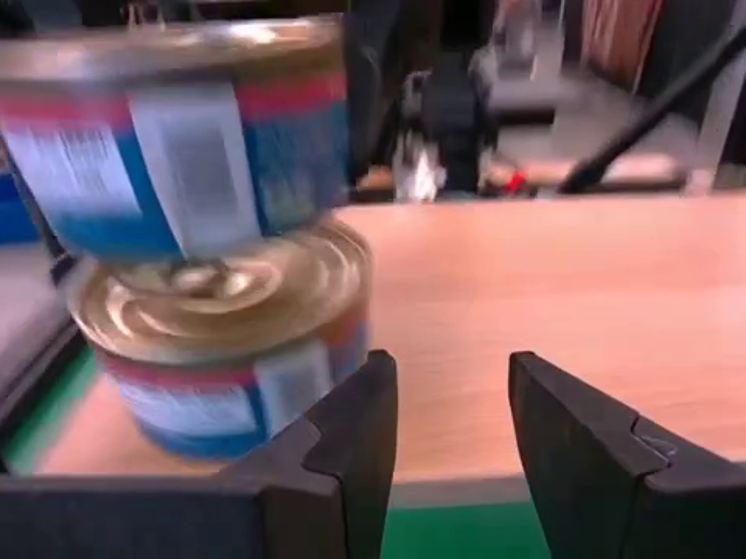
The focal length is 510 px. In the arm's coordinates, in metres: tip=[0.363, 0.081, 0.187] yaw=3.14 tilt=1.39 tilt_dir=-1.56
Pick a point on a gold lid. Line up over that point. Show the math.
Gold lid: at (196, 312)
Spot straight below the gripper: (457, 508)
Error right in the image ≈ -0.064 m
Error up in the image ≈ 0.021 m
Image right, in the arm's axes = (cos(yaw), sin(yaw)) = (cos(3.14), sin(3.14)) = (-1.000, 0.002)
Image up, in the arm's axes = (-sin(yaw), cos(yaw)) = (-0.002, -1.000)
Move = error right × image right + error up × image up = -0.064 × (-1.000, 0.002) + 0.021 × (-0.002, -1.000) = (0.064, -0.021) m
Target = tip + move = (0.363, 0.081) + (0.064, -0.021) = (0.427, 0.060) m
Distance to move = √(0.064² + (-0.021)²) = 0.067 m
Lined up before the move (within 0.02 m)? 0.067 ≥ 0.02, so no
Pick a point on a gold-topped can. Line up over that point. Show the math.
Gold-topped can: at (227, 336)
Spot straight below the gripper: (457, 508)
Error right in the image ≈ -0.055 m
Error up in the image ≈ 0.015 m
Image right, in the arm's axes = (cos(yaw), sin(yaw)) = (cos(3.14), sin(3.14)) = (-1.000, 0.002)
Image up, in the arm's axes = (-sin(yaw), cos(yaw)) = (-0.002, -1.000)
Move = error right × image right + error up × image up = -0.055 × (-1.000, 0.002) + 0.015 × (-0.002, -1.000) = (0.055, -0.015) m
Target = tip + move = (0.363, 0.081) + (0.055, -0.015) = (0.418, 0.066) m
Distance to move = √(0.055² + (-0.015)²) = 0.057 m
Lined up before the move (within 0.02 m)? 0.057 ≥ 0.02, so no
